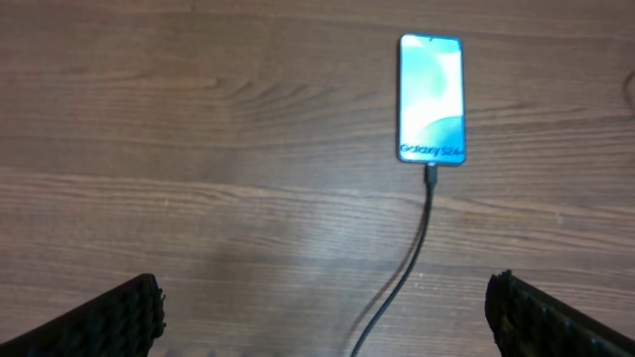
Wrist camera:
How far forward is the phone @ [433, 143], measured from the fingertips along where the gripper points (cm)? Number only.
27

In order to align with the phone, should the arm translate left or right?
right

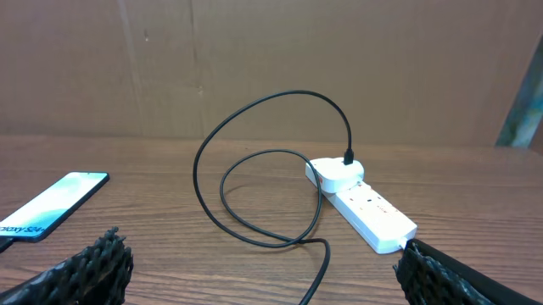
How far forward is the phone, measured from the fingertips along where the gripper points (cm)? Number only.
22

In order to align with the phone, should the arm translate left or right?
left

